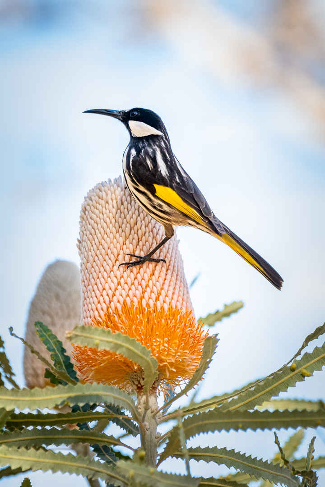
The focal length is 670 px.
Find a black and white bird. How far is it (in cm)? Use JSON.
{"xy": [171, 188], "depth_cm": 45.7}
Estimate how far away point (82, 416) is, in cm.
36.7
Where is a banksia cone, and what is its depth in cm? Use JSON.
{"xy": [133, 291], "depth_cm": 40.3}
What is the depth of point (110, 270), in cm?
41.1
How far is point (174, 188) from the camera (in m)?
0.459
